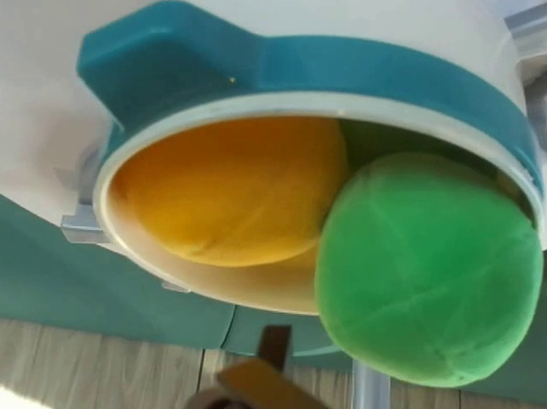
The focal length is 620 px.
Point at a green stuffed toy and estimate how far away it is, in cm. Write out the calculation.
Position in the image: (430, 250)
Edges: (327, 219), (530, 320)
Apparent span = √((530 - 327)² + (320 - 219)²) = 227 px
Real span ≈ 5.7 cm
Depth = focal length · real span / apparent span = 620 · 5.7 / 227 = 15.6 cm
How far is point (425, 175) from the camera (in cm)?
15.1
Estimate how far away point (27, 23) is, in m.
0.222
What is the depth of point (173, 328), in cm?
191.5
